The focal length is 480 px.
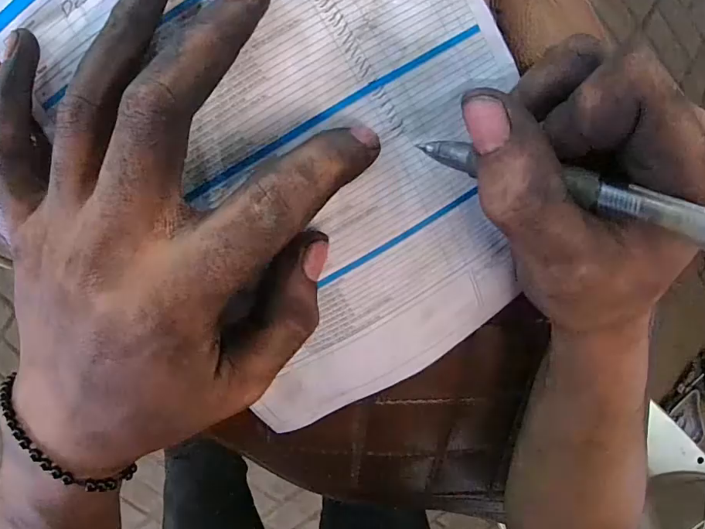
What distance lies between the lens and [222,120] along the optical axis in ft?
0.452

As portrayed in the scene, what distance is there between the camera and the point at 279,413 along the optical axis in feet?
0.644

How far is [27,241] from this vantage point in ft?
0.405

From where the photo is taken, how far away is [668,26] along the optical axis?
3.315 ft

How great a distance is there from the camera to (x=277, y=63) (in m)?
0.136

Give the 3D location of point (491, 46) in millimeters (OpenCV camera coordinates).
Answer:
(51, -72, 148)

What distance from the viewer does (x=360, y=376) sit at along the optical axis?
0.196m

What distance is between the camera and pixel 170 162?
0.375 ft

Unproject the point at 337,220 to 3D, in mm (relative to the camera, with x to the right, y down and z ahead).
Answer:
(-5, -15, 160)

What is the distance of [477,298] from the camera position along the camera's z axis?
19.5cm

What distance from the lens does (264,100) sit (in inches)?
5.46

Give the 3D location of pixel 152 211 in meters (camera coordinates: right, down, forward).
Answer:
(-0.052, -0.014, 0.117)

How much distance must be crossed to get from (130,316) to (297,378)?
0.290 ft
